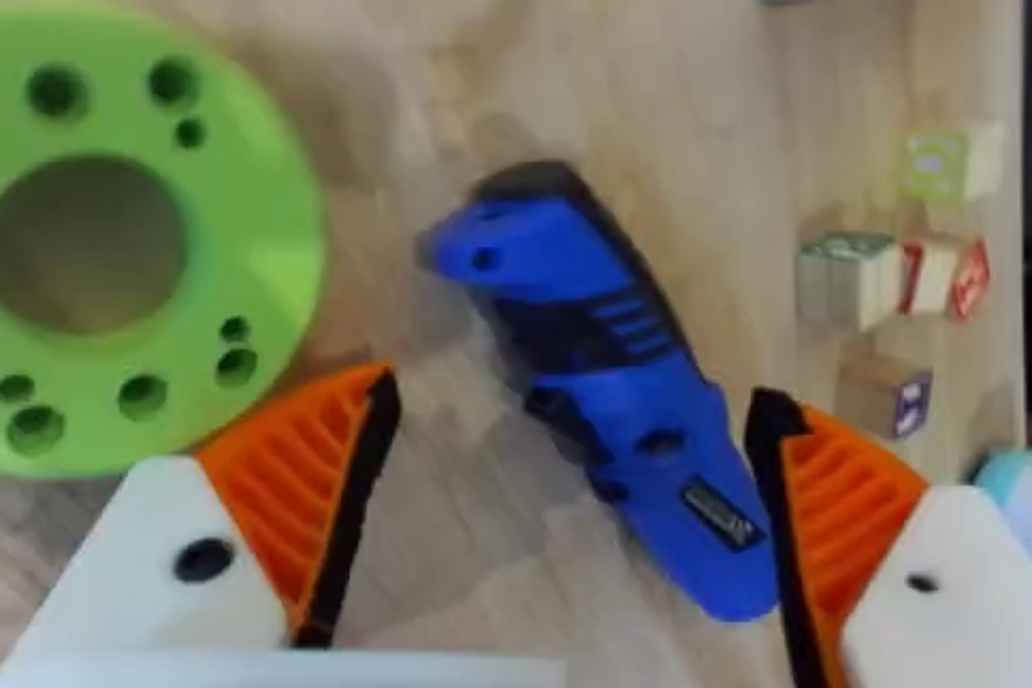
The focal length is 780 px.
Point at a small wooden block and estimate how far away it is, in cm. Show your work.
Location: (883, 386)
Edges: (839, 385), (928, 407)
Size in pixels = √((928 - 839)² + (407 - 385)²) = 92 px
Actual size ≈ 4.0 cm
Depth = focal length · actual size / size in pixels = 780 · 4.0 / 92 = 33.9 cm
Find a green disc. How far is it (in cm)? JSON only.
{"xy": [13, 86], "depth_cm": 13.1}
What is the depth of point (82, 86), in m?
0.138
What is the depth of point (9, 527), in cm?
16.7
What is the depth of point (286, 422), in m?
0.192
